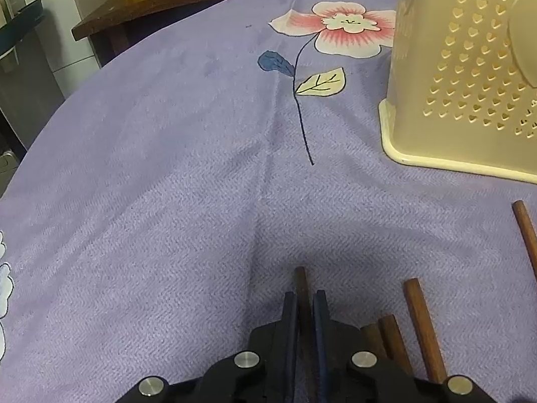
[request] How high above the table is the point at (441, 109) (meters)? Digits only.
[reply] 0.039
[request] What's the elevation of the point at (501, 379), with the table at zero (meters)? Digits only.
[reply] 0.000
